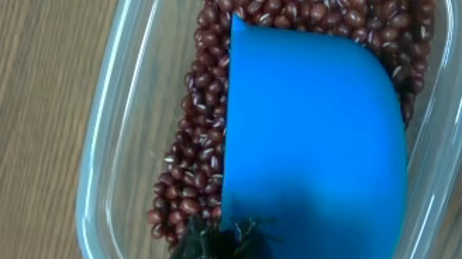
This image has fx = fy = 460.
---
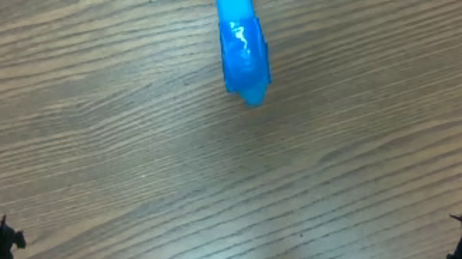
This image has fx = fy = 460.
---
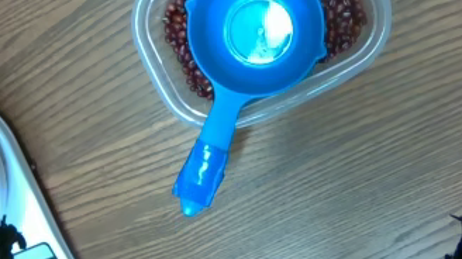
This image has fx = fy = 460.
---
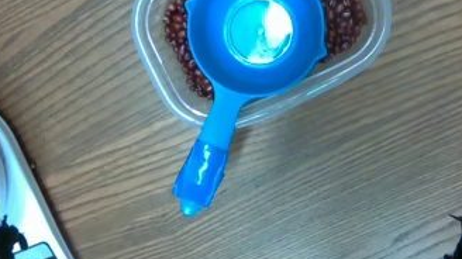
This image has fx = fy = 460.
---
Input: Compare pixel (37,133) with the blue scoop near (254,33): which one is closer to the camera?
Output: The blue scoop near (254,33)
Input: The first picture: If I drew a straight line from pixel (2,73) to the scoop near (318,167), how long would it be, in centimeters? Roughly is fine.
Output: 23 centimetres
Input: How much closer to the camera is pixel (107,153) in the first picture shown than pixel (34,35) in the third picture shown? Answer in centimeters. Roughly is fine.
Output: 21 centimetres
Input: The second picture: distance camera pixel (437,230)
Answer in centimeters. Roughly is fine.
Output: 37 centimetres
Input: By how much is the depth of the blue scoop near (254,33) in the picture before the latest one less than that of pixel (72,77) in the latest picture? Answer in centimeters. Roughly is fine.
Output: 7 centimetres
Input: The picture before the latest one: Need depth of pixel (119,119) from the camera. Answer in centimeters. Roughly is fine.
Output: 38 centimetres
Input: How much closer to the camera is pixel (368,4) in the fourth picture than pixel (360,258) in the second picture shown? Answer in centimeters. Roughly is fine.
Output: 10 centimetres
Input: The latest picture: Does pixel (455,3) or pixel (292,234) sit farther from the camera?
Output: Pixel (292,234)
